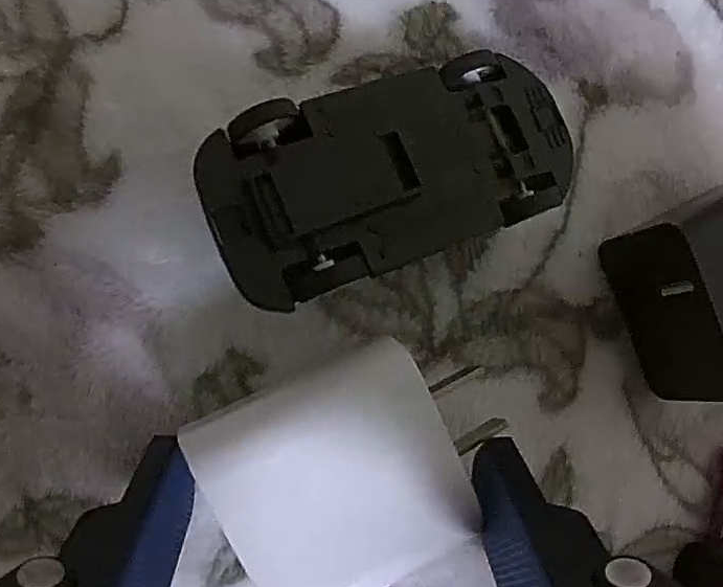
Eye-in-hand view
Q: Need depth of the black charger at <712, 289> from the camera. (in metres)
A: 0.119
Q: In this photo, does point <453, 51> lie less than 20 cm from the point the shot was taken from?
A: Yes
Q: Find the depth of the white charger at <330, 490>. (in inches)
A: 4.1
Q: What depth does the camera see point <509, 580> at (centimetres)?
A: 9.7
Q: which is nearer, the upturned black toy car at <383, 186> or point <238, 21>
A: upturned black toy car at <383, 186>
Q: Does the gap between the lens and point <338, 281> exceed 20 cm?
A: No
